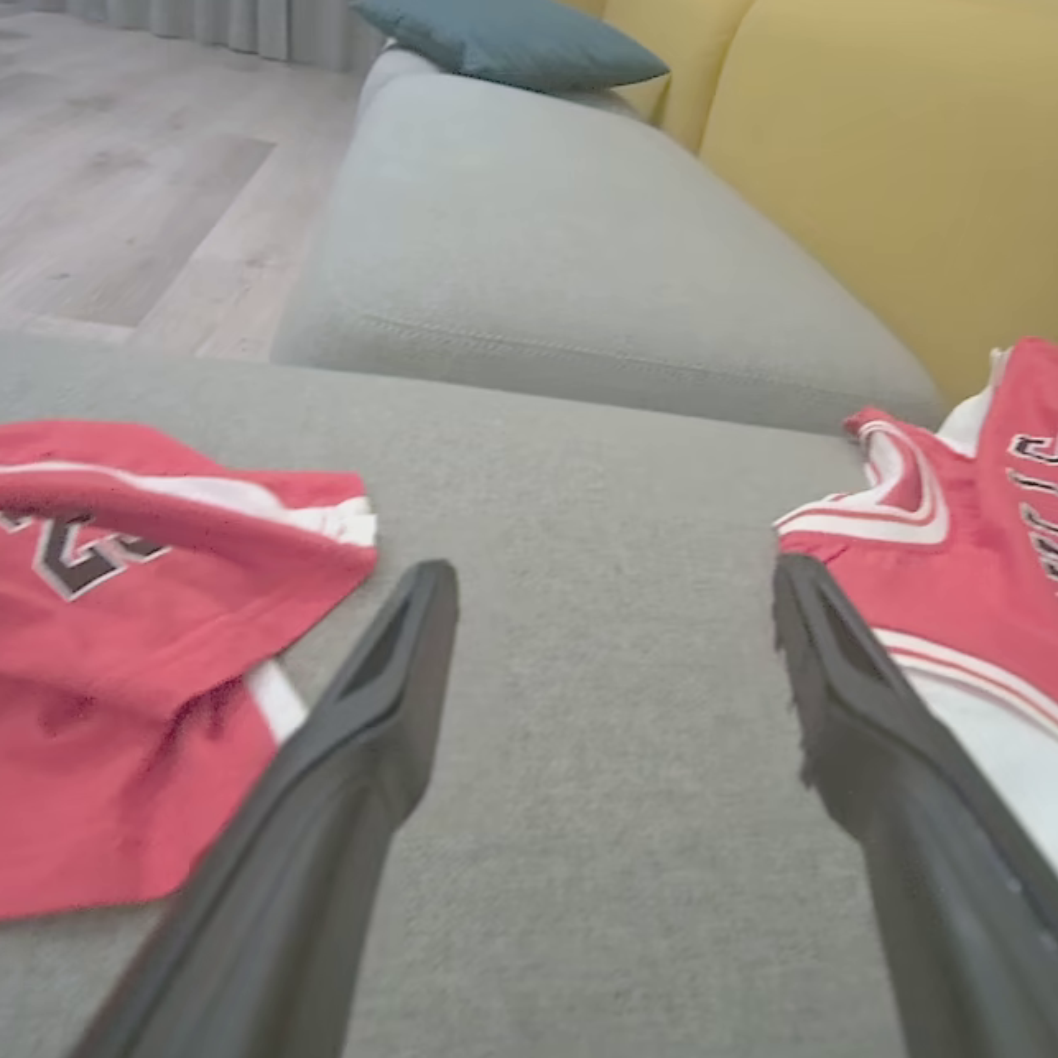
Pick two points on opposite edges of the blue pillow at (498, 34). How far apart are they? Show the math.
True size ≈ 64.6 cm
Edges: (352, 5), (667, 68)
Size in pixels = √((667 − 352)² + (68 − 5)²) = 321 px
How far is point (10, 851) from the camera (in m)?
0.166
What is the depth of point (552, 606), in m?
0.271
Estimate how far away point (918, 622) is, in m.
0.289
